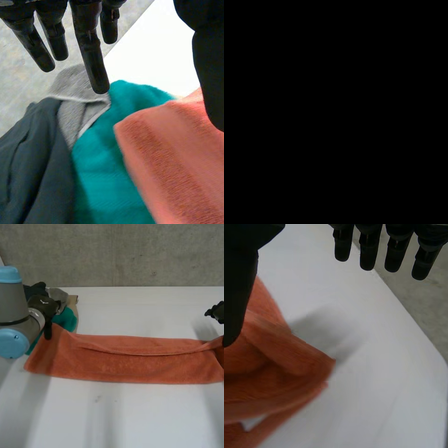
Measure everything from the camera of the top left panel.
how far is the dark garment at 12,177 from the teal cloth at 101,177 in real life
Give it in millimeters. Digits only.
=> 95
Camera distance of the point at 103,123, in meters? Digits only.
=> 0.259
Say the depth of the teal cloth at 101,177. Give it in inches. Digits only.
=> 8.3
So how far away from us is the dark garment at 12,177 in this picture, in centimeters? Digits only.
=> 19.4
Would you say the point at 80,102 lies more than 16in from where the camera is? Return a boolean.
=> False
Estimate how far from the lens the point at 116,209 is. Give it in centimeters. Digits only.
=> 19.7
